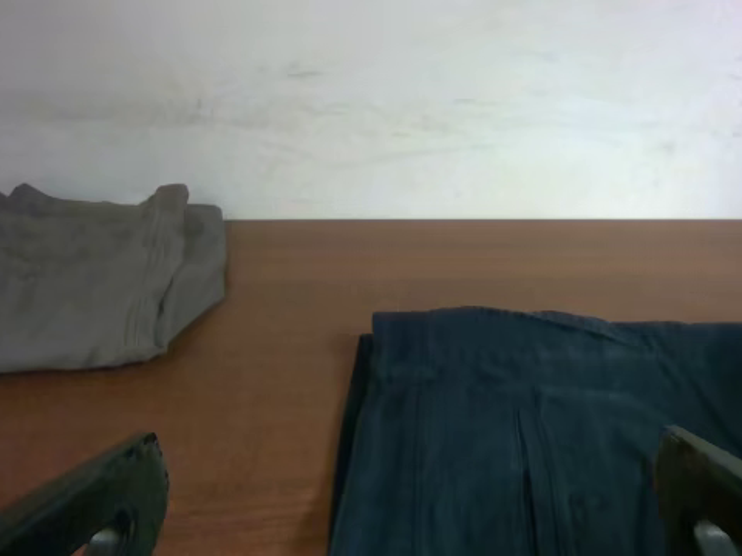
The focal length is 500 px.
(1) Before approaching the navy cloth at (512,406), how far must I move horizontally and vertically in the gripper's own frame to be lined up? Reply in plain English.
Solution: To center the navy cloth at (512,406) on the tool axis, the gripper moves 7.0 centimetres right and 16.2 centimetres down.
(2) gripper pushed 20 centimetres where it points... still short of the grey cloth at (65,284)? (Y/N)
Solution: Y
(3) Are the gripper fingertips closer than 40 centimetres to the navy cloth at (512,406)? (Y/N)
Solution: Y
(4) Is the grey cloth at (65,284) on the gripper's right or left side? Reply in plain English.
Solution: Left, as far as I can tell.
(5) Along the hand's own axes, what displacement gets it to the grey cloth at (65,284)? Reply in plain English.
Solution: Move 28.9 centimetres left, 11.5 centimetres down and 29.9 centimetres forward.
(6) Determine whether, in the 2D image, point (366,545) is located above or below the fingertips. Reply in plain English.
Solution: Point (366,545) appears below the fingertips in the 2D image.
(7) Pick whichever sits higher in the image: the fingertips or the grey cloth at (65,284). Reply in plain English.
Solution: In the image, the grey cloth at (65,284) appears higher than the fingertips.
